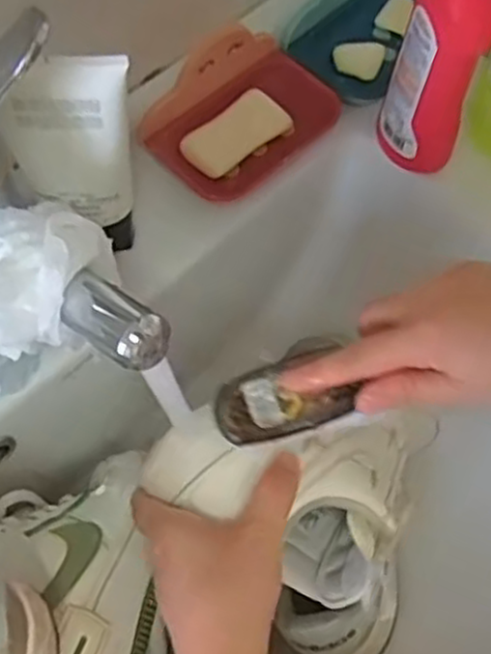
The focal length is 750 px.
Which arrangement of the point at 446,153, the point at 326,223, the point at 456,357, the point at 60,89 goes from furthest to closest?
the point at 326,223
the point at 446,153
the point at 60,89
the point at 456,357

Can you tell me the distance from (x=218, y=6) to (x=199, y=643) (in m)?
0.494

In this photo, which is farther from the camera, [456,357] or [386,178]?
[386,178]

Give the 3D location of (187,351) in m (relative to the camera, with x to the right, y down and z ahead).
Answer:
(-0.047, 0.019, 0.602)

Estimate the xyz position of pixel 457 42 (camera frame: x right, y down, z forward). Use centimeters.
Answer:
(12.7, -17.0, 45.3)

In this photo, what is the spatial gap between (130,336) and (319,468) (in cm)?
13.4

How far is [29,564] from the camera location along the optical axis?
1.332 ft

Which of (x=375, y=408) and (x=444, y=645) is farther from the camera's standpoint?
(x=444, y=645)

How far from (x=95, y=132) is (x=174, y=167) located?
4.96 inches

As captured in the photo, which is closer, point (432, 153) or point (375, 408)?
point (375, 408)

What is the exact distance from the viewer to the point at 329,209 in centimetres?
58.7

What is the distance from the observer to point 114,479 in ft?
1.606

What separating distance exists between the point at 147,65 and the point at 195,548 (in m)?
0.439

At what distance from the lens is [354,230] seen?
59.2 centimetres

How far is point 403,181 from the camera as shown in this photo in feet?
1.856

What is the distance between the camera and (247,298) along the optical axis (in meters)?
0.608

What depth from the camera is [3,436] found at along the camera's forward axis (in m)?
0.486

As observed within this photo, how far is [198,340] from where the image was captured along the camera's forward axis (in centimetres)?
60.4

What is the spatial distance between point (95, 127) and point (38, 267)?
0.095 meters

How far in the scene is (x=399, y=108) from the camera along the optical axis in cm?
51.9

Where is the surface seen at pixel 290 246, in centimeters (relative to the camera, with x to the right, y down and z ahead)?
(3.6, -6.4, 60.0)

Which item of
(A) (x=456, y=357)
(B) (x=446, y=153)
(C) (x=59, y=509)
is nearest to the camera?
(A) (x=456, y=357)

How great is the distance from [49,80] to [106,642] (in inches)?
11.32
